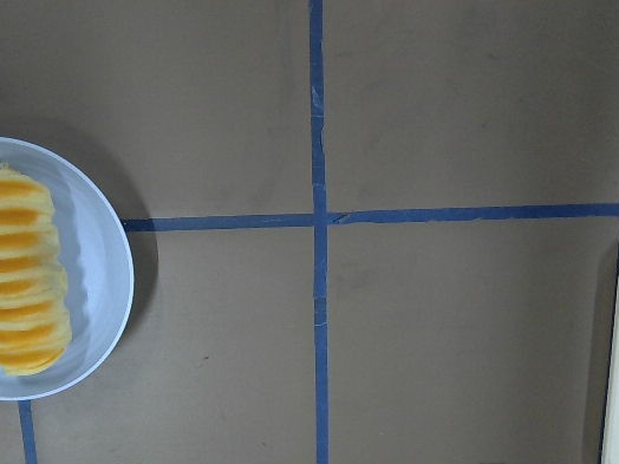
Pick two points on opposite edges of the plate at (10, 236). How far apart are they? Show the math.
Real size ≈ 20.2 cm
Endpoints: (10, 138), (10, 399)
Size in pixels = 399 - 138 = 261 px
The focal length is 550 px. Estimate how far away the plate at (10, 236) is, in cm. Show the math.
Distance = focal length * real size / size in pixels = 550 * 20.2 / 261 = 42.6 cm
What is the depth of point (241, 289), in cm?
43.8
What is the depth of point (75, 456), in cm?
46.6
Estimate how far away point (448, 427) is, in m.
0.459
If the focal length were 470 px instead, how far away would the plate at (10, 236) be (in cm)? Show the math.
Distance = focal length * real size / size in pixels = 470 * 20.2 / 261 = 36.4 cm
